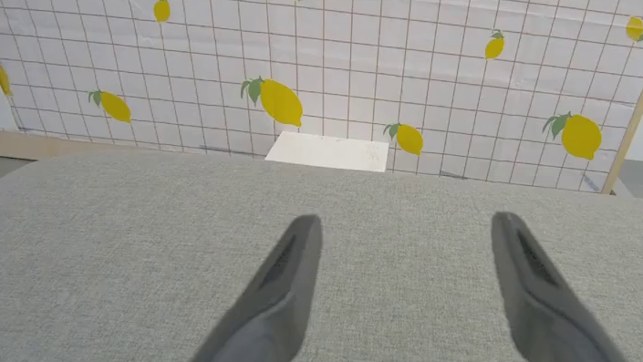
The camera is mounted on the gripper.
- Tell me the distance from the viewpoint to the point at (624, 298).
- It's about 24.4 cm away.
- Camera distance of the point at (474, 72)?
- The camera is 79.6 cm from the point at (474, 72).
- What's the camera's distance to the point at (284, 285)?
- Estimated at 8.8 cm.
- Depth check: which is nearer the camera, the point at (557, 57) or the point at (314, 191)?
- The point at (314, 191), by the look of it.
